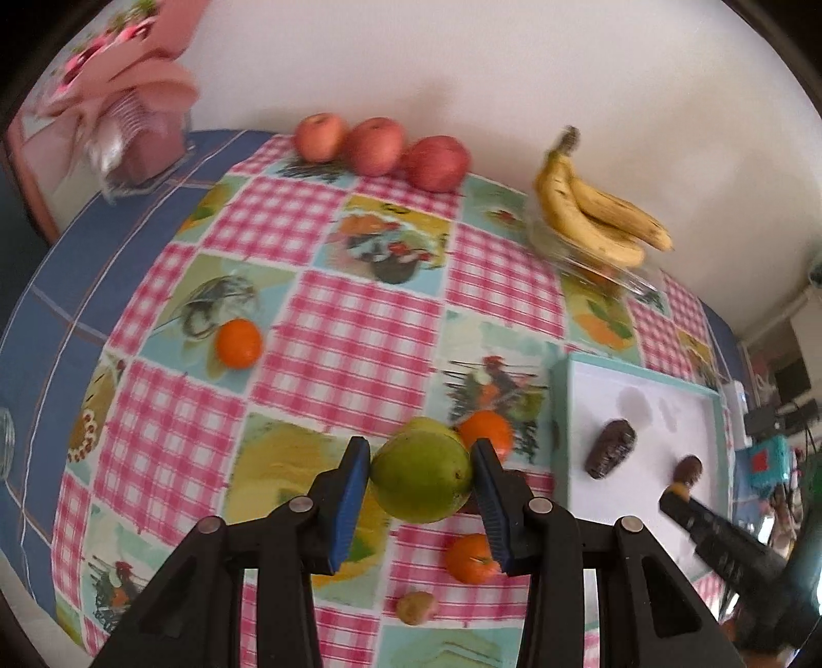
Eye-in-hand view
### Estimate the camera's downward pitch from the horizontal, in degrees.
59

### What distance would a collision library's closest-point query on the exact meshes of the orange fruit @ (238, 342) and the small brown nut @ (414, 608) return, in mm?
180

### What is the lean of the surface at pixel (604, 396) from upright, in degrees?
89

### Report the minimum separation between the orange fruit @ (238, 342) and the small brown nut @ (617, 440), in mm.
255

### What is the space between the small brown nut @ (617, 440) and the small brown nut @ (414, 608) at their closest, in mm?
150

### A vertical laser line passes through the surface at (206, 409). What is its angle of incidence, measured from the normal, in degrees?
0

